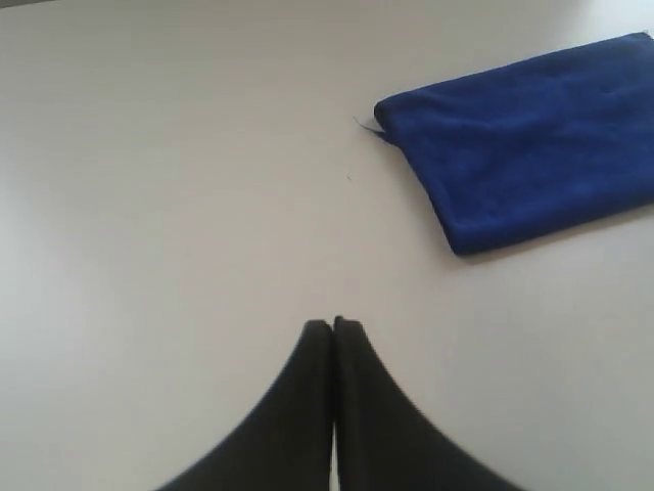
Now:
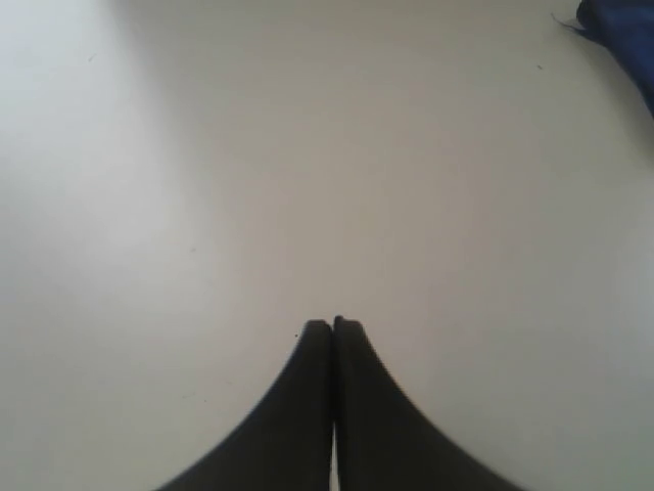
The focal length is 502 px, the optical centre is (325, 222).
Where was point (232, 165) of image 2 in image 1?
[85, 340]
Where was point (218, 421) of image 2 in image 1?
out of view
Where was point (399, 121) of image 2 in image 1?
[238, 257]
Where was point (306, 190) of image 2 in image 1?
[163, 357]
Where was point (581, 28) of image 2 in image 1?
[380, 129]
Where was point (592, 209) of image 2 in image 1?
[401, 329]
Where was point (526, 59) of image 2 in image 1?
[339, 168]
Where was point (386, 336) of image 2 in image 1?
out of view
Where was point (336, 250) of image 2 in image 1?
[200, 421]
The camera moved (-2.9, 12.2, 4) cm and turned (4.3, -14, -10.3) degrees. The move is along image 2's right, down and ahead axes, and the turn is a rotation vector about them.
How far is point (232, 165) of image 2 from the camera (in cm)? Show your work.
Match in image 1: (85, 340)
Lens distortion: small
With the camera's turn undone = (85, 340) rotated by (-4.3, 14, 10.3) degrees = (200, 337)
Disparity in y = 337 − 165 = 172 px
Pixels from centre = 337 − 222 = 115 px
Depth = (focal length × move down − pixels from centre × move ahead) / disparity = (502 × 12.2 − 115 × 4) / 172 = (6124.4 − 460) / 172 = 5664.4 / 172 = 32.9 cm
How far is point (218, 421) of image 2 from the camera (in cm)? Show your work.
Match in image 1: out of view, so can't triangulate
Depth ≈ 21.5 cm
